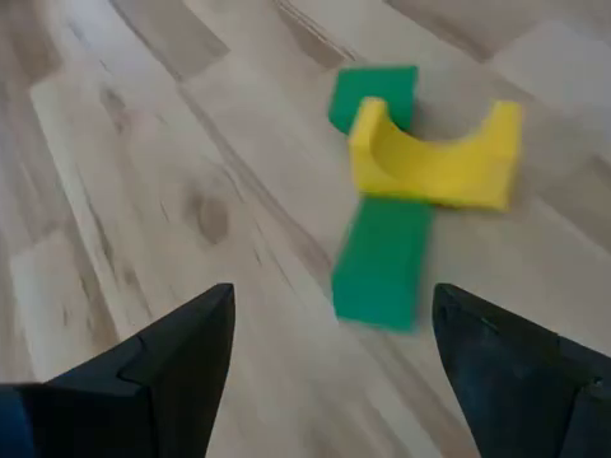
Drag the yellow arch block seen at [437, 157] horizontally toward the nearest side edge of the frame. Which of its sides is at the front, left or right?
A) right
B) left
A) right

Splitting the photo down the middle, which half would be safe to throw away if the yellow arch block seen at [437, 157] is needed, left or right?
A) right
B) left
B) left

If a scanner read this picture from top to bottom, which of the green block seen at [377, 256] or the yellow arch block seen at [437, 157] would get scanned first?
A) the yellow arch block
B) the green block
A) the yellow arch block

